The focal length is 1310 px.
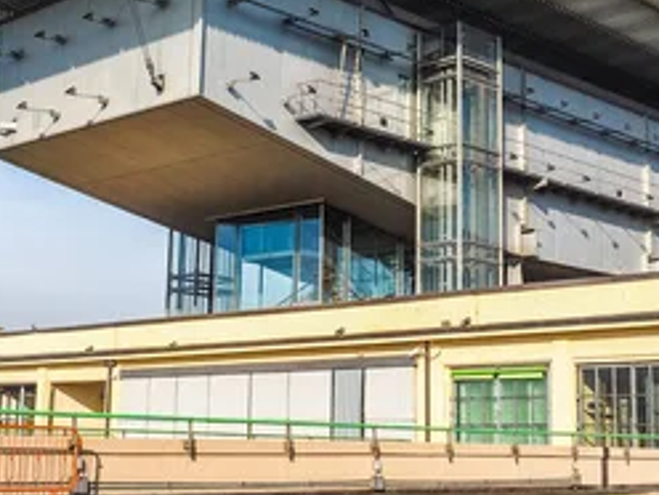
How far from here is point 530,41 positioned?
165ft

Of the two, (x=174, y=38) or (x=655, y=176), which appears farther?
(x=655, y=176)

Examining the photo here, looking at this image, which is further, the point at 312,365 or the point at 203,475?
the point at 312,365

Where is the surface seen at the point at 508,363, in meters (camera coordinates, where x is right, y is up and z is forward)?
(5.30, -3.40, 38.74)

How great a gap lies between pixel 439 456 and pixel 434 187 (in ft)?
65.7

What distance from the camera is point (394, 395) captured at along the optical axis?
41369 millimetres

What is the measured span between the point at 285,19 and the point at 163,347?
1377 centimetres

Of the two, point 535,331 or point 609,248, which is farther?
point 609,248

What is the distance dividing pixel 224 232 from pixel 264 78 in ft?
36.4

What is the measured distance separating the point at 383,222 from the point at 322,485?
922 inches

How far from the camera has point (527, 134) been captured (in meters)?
50.6

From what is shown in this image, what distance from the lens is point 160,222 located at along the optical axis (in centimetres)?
5199

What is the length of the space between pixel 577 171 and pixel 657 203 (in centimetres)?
622

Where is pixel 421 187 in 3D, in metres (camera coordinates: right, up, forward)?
(3.29, 2.15, 46.73)

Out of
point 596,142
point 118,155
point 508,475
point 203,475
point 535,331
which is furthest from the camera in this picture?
point 596,142

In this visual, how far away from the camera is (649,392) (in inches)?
1399

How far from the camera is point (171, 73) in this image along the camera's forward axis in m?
39.6

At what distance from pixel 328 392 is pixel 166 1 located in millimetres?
13595

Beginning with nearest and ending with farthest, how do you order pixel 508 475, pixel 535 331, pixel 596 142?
pixel 508 475 < pixel 535 331 < pixel 596 142

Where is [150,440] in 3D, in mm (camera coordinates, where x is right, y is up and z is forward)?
(-3113, -3336, 22918)

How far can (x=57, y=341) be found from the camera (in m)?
54.7

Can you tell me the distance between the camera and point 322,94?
42.8 m

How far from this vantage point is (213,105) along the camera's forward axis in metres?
39.4
